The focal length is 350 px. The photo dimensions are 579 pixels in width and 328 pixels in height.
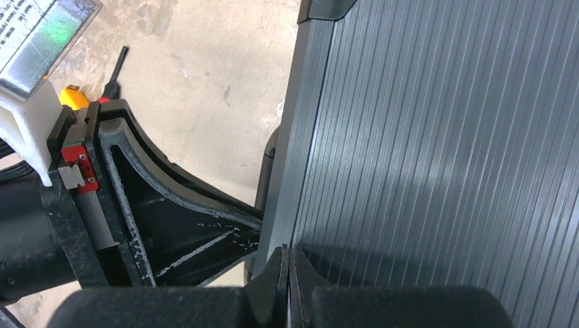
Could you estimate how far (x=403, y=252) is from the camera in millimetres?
131

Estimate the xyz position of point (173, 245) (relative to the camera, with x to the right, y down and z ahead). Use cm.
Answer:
(-6.1, 4.3, 18.3)

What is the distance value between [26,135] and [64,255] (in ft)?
0.192

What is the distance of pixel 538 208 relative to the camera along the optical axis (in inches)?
4.38

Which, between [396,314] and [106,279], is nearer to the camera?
[396,314]

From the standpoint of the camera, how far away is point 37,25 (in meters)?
0.108

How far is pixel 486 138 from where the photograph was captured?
0.118 m

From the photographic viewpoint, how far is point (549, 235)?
11.0 cm

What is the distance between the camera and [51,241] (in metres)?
0.146

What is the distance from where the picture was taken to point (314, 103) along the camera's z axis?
0.146m

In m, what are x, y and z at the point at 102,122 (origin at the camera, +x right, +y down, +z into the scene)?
(-0.081, -0.018, 0.151)

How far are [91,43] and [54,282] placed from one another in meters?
0.317

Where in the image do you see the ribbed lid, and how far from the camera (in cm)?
(469,145), 12.0 cm

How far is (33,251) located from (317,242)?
119mm

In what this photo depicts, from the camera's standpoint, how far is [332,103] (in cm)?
14.3

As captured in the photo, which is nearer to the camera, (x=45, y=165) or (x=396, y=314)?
(x=396, y=314)

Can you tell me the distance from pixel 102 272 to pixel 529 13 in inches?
7.45

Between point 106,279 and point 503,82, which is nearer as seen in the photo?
point 503,82
